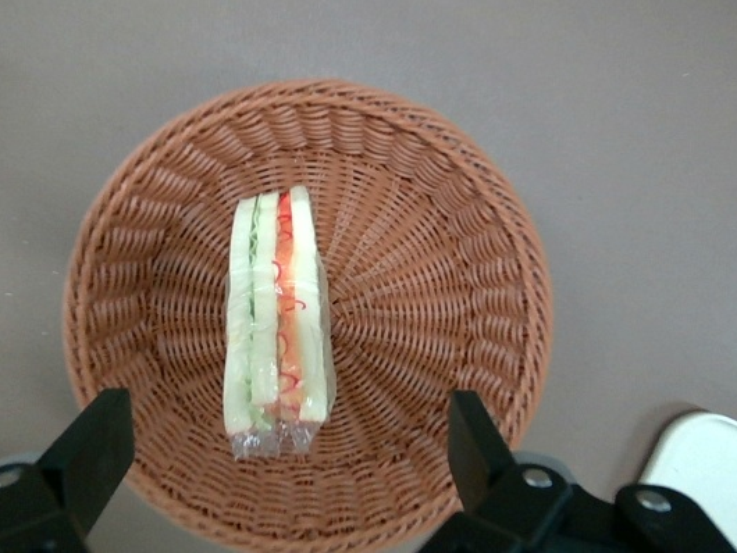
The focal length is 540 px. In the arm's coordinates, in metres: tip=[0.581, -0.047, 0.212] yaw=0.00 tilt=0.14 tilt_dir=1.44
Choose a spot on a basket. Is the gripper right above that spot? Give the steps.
Basket: at (428, 239)
Going straight down, the gripper lands at: (306, 321)
Error right in the image ≈ 0.080 m
Error up in the image ≈ 0.036 m
Image right, in the arm's axes = (cos(yaw), sin(yaw)) = (cos(0.00), sin(0.00)) = (1.000, 0.000)
Image up, in the arm's axes = (-sin(yaw), cos(yaw)) = (0.000, 1.000)
Move = error right × image right + error up × image up = 0.080 × (1.000, 0.000) + 0.036 × (0.000, 1.000) = (0.080, 0.036) m
Target = tip + move = (0.581, -0.047) + (0.080, 0.036) = (0.661, -0.011) m
Distance to move = √(0.080² + 0.036²) = 0.088 m
Lined up (within 0.02 m)? 0.088 ≥ 0.02, so no
